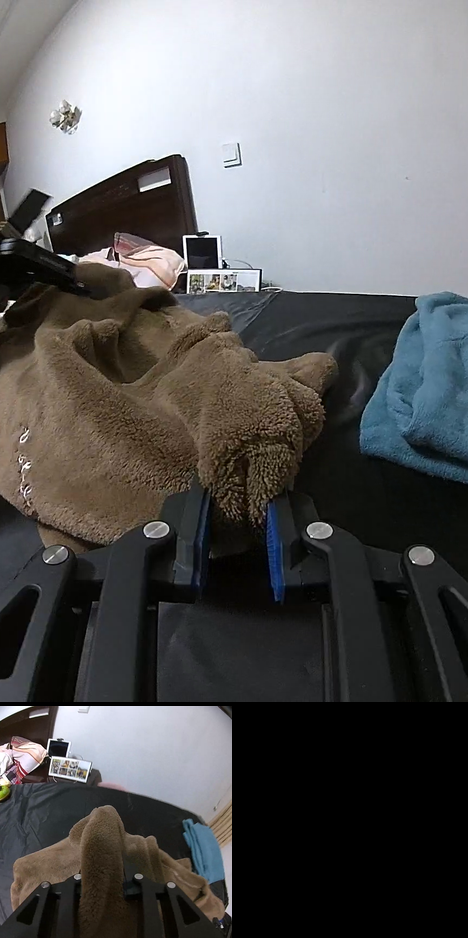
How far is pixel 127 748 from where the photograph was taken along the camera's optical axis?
709 millimetres

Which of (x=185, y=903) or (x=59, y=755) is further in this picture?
(x=59, y=755)

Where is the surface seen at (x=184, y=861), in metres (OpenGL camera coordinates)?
(0.205, -0.112, -0.263)

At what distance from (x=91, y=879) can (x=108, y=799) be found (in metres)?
0.30

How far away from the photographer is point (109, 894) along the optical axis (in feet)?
0.23

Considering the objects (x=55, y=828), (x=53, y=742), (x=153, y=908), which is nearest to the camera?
(x=153, y=908)

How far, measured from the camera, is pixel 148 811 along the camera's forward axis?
39.3cm

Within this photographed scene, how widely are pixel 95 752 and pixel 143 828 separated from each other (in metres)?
0.77

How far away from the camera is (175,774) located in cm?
77.9

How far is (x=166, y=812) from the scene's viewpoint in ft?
1.44

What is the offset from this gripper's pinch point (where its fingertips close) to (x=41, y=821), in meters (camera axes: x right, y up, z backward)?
(-0.170, 0.046, -0.093)

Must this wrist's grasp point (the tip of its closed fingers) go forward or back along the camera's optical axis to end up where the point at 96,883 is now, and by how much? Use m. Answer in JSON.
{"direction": "back", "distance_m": 0.056}

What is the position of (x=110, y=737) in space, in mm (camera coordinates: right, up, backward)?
(-25, 646, -654)

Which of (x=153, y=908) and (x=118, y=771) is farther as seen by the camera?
(x=118, y=771)

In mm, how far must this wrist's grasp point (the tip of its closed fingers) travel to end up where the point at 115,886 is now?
53

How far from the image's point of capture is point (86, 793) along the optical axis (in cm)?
33.9

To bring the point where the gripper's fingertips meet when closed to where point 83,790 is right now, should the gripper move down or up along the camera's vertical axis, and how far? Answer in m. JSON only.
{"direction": "up", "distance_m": 0.148}

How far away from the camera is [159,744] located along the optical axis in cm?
63.5

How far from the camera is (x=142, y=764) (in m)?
0.79

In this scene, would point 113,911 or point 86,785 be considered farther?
point 86,785

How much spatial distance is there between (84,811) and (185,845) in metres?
0.38

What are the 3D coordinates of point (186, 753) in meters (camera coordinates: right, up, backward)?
(0.579, 0.558, -0.616)

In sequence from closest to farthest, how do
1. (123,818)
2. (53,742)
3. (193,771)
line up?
1. (123,818)
2. (53,742)
3. (193,771)

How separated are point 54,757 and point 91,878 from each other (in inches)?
30.50

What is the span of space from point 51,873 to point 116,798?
1.002 ft

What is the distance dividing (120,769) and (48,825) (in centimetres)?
79.6

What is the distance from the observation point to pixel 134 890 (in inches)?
2.72
